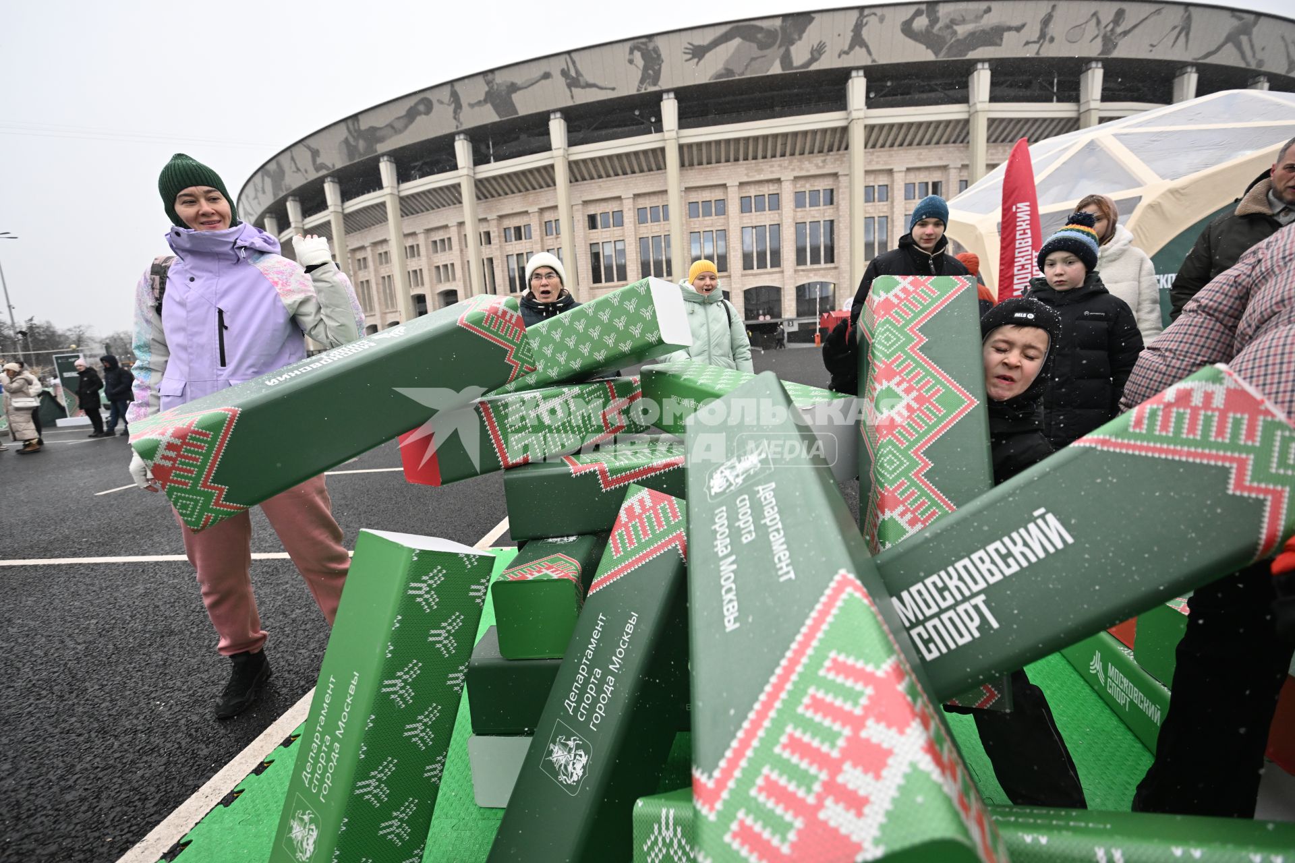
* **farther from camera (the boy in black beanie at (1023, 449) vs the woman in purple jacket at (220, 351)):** the woman in purple jacket
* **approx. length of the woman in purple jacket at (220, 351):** 1.43 m
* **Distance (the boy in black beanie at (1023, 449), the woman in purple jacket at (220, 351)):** 1.95 m
